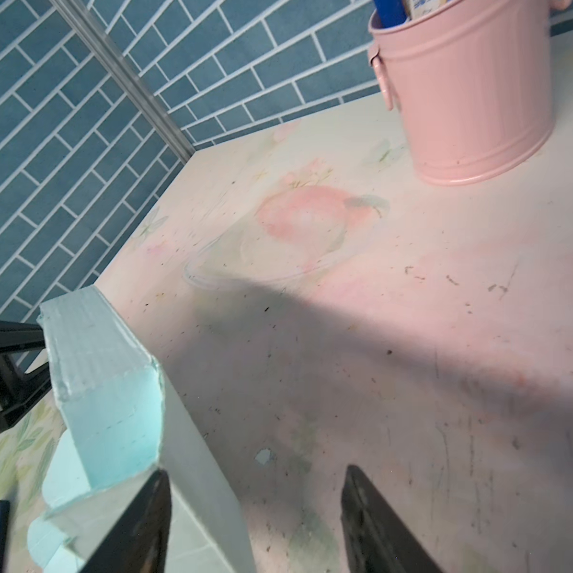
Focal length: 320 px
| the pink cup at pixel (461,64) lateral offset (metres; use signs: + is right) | +0.129 |
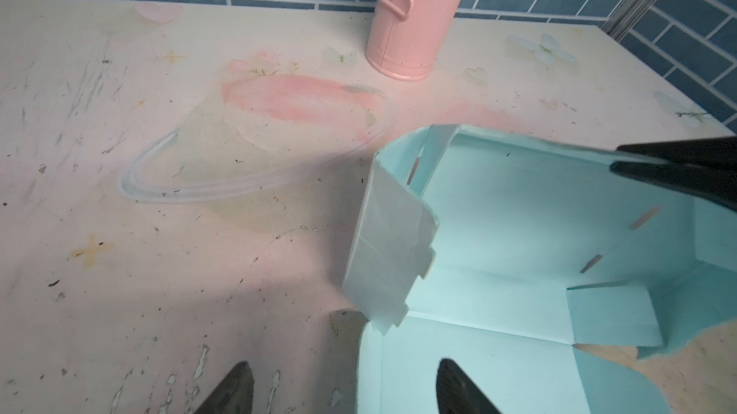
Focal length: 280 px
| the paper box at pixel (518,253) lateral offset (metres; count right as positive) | +0.126 |
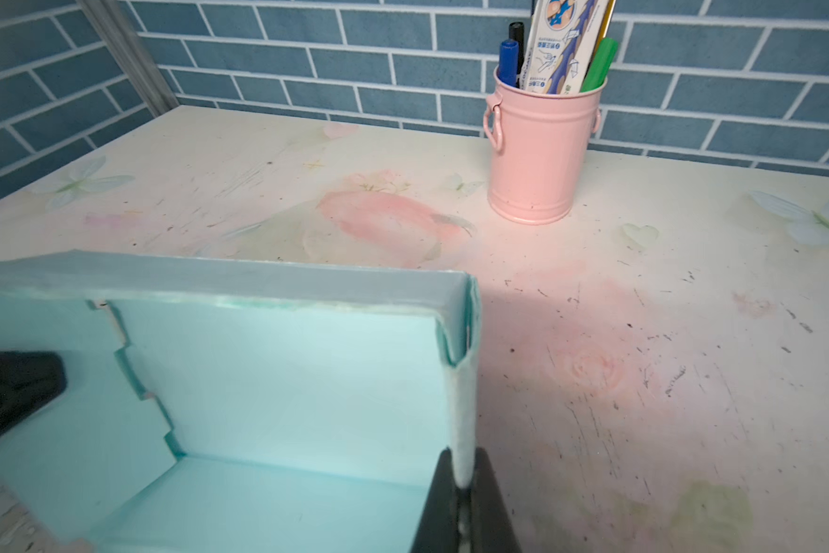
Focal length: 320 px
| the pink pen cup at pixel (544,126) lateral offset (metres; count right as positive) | +0.073 |
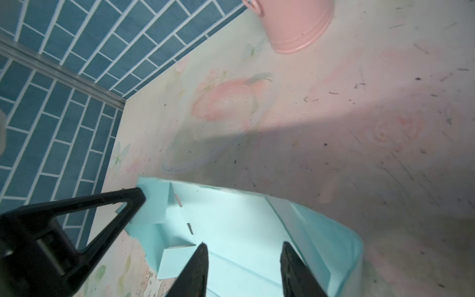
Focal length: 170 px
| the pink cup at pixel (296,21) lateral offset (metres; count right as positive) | +0.071 |
